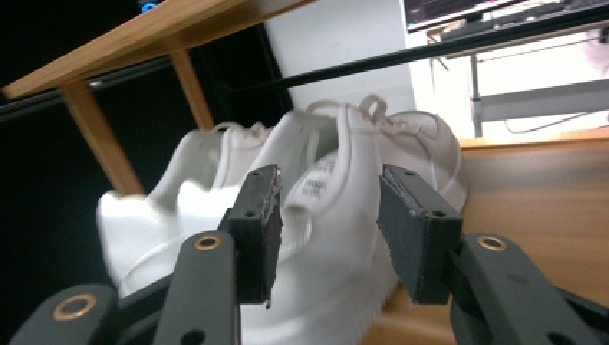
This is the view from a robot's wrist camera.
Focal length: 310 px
Need to know the nearer one: the spot at pixel column 247, row 118 or the spot at pixel column 65, row 190.
the spot at pixel column 65, row 190
What depth would a depth sensor at the camera report for the spot at pixel column 388, row 82?
approx. 168.0 cm
Please tell me the depth of the spot at pixel column 589, row 279 as seen from the camera.
approx. 16.5 cm
Can you estimate how far the spot at pixel column 546, row 227 is from the spot at pixel column 247, row 118?
approx. 162.5 cm
From the camera, how far is the spot at pixel column 26, row 311?
approx. 96.4 cm
